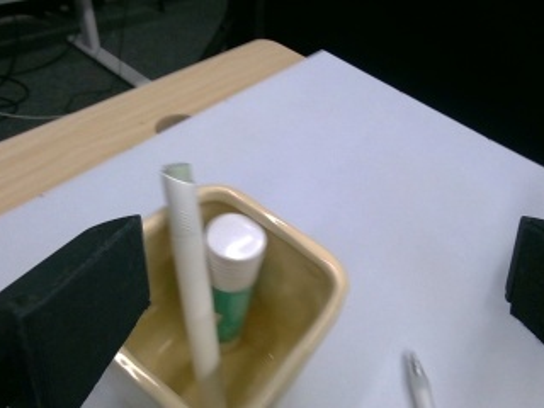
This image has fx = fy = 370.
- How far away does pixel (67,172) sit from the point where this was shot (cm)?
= 33.0
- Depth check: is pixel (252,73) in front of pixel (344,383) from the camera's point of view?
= no
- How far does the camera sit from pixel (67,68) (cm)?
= 153.7
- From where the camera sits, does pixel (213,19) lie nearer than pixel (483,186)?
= no
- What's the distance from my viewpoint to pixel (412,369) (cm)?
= 23.3
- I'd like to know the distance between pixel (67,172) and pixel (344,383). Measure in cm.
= 28.2
